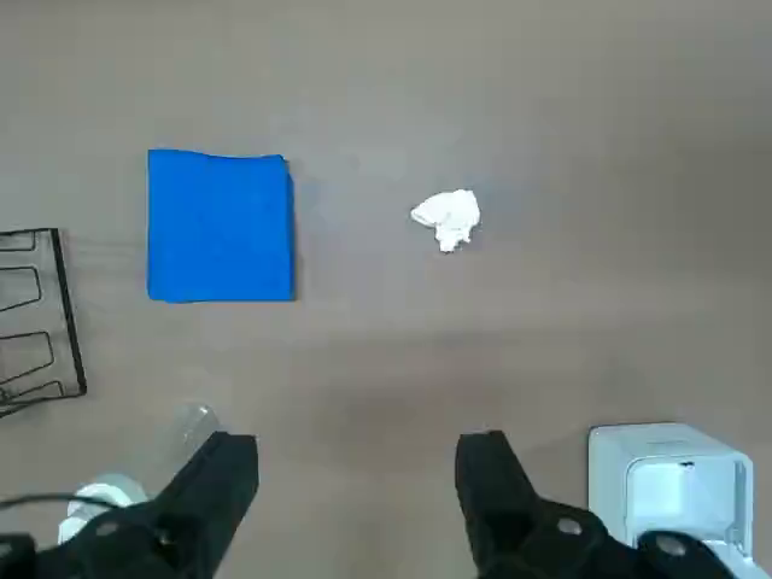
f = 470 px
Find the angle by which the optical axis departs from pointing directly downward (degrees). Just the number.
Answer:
5
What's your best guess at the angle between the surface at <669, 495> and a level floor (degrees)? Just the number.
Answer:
5
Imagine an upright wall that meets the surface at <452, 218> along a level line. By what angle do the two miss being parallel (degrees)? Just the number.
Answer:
88
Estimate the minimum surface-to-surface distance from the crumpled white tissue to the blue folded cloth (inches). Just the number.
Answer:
6.0
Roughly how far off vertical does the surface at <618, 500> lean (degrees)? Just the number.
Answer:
4
